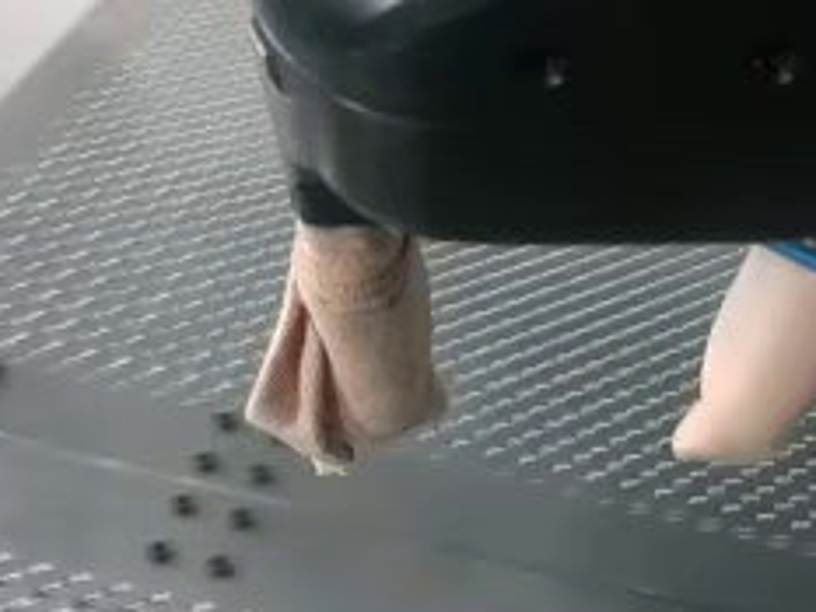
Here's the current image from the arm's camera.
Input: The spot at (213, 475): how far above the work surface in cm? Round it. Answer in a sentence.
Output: Its height is 0 cm.
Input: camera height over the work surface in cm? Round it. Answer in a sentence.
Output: It's 47 cm up.
